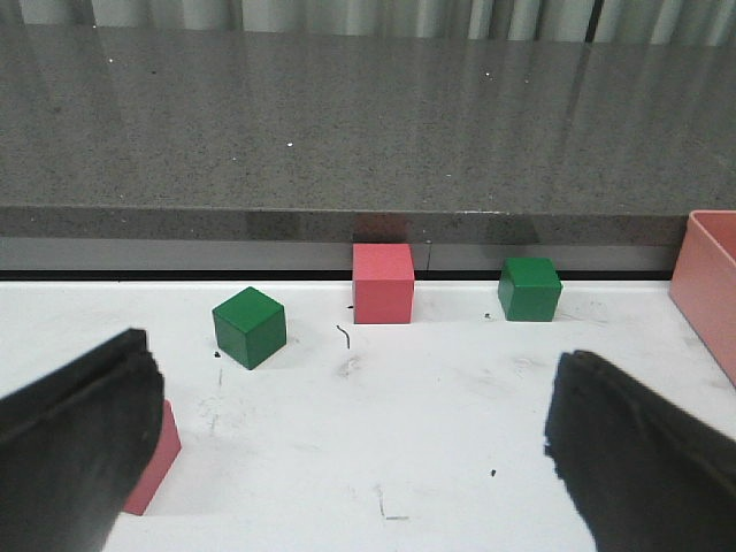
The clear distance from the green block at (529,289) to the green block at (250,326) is 22.4 cm.
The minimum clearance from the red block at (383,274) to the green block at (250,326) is 7.1 cm.
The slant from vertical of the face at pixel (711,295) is 5 degrees.
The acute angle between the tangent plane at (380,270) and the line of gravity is 88 degrees.
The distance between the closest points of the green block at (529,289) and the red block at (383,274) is 9.7 cm.
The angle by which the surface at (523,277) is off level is 4 degrees.
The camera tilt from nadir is 52 degrees.
